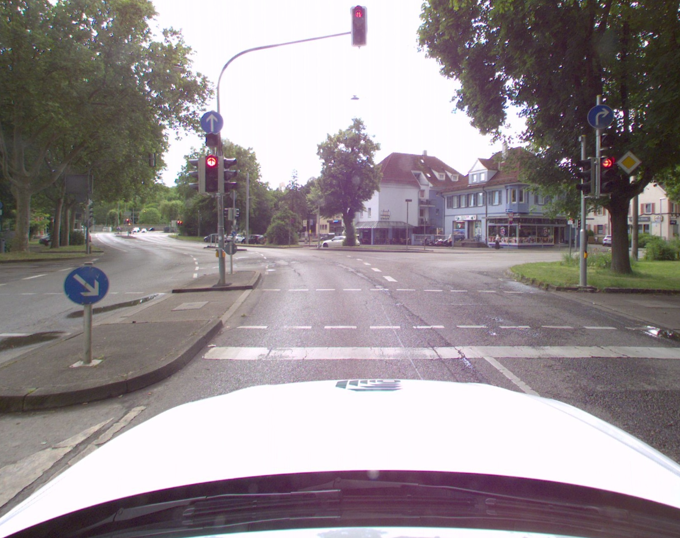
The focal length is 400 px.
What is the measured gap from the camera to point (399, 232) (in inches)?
2349

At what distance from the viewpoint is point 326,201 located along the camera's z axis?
37.4 meters

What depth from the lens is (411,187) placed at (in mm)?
56821

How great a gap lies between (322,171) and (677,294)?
1133 inches

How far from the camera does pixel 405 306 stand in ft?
26.4

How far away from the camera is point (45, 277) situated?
15382 millimetres

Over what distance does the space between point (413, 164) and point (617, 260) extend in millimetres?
49902

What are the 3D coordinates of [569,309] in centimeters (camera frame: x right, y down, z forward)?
(453, 79, 769)

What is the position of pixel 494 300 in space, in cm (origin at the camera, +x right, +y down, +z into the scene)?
(348, 69, 880)

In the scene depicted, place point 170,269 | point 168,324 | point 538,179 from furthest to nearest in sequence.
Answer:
point 170,269, point 538,179, point 168,324

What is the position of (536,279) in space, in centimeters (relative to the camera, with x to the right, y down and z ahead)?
(580, 30, 1142)

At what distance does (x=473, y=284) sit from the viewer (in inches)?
459

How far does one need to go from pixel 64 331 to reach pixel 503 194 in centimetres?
4414

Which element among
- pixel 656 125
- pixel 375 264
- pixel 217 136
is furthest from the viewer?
pixel 375 264

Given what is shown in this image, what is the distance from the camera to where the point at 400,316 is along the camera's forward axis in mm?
7182

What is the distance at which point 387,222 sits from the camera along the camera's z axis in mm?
56490

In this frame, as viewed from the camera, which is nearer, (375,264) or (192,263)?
(375,264)

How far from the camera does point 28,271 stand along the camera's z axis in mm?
17641

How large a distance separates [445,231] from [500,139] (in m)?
39.0

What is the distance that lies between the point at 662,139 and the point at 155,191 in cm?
5454

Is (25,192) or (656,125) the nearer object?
(656,125)

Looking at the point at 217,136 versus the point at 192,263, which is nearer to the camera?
the point at 217,136

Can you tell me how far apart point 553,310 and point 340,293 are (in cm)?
467
